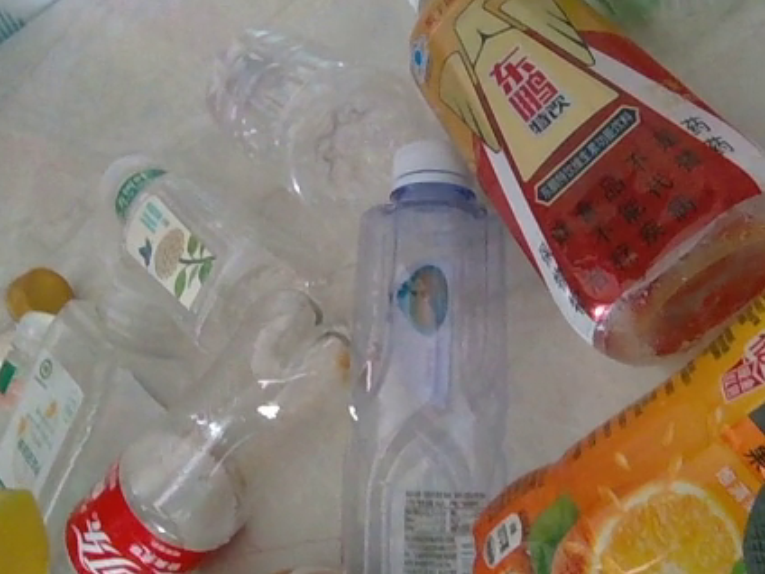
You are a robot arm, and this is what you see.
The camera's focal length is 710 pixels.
If a pan meant to centre the dented red-labelled bottle at (592, 163) went the wrong way, which edge of the view would the dented red-labelled bottle at (592, 163) drift toward, left or right?
1: left 2: right
-> 2: right
If this image loads line by line from the top down, which of the orange juice bottle at (664, 524) or the dented red-labelled bottle at (592, 163) appears on screen first?
1: the dented red-labelled bottle 2: the orange juice bottle
-> 1: the dented red-labelled bottle
Hand placement for shoving the dented red-labelled bottle at (592, 163) toward the gripper: left or right side of it, from the camera's view?
1: left 2: right
-> 2: right
